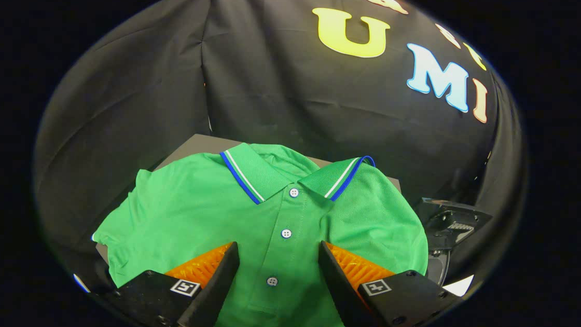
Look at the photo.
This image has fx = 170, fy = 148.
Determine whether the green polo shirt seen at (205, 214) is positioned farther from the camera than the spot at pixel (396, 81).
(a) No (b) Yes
a
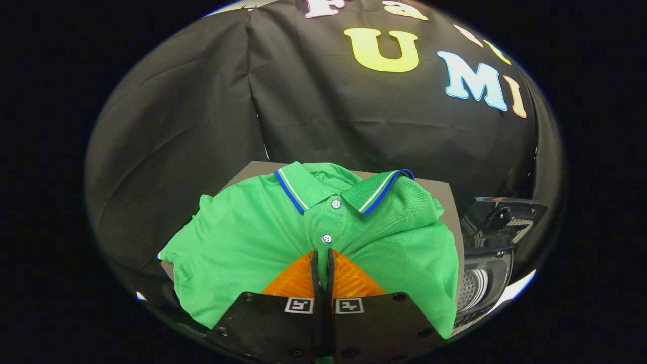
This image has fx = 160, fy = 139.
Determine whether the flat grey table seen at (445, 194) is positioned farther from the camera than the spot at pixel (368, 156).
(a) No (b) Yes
a
